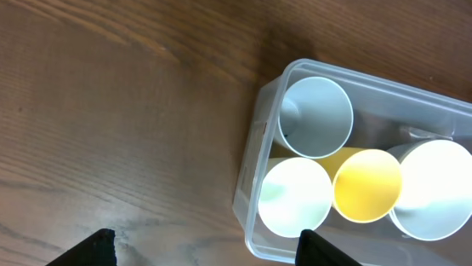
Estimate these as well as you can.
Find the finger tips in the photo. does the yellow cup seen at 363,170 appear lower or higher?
higher

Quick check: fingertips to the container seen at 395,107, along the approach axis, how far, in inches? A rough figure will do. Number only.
9

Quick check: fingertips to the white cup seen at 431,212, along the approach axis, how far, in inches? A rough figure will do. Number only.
8

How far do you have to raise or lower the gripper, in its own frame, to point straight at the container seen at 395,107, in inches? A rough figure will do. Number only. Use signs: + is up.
-1

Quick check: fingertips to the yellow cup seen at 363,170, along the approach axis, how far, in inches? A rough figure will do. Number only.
7

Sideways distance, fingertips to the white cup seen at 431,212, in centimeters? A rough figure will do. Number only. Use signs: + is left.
-28

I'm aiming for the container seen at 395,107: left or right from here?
right

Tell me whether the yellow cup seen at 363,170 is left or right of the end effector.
right

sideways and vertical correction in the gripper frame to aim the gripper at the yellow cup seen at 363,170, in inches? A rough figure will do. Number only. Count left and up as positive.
-7, -3

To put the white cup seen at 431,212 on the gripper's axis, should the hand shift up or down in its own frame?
down

